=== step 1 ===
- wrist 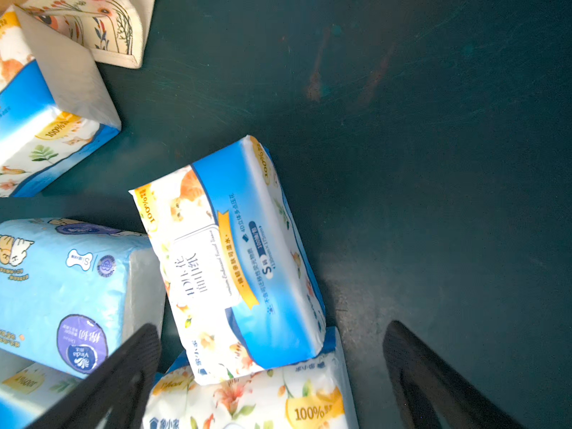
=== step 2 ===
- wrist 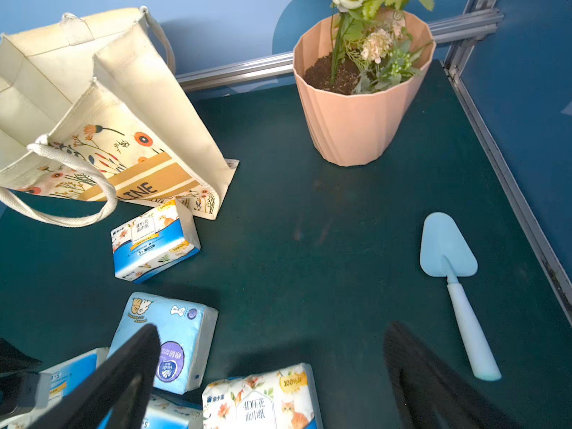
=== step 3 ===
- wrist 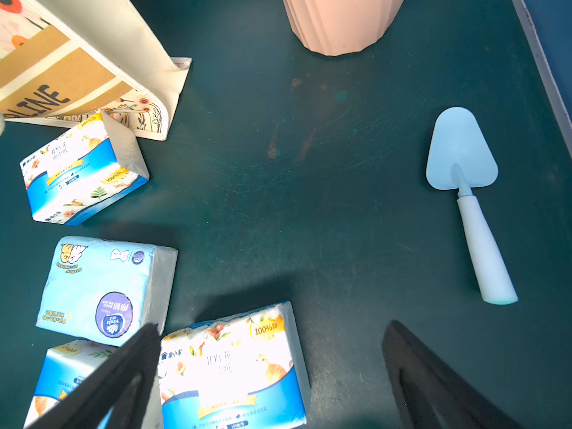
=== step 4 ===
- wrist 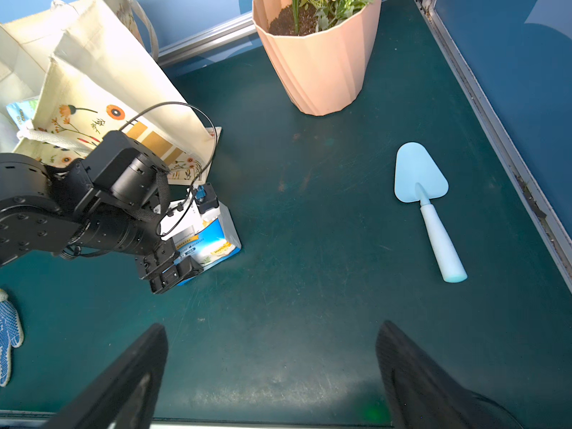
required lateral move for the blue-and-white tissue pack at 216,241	Left
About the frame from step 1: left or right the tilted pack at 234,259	Left
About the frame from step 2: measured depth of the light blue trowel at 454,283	34.0 centimeters
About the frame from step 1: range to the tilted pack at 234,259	14.2 centimeters
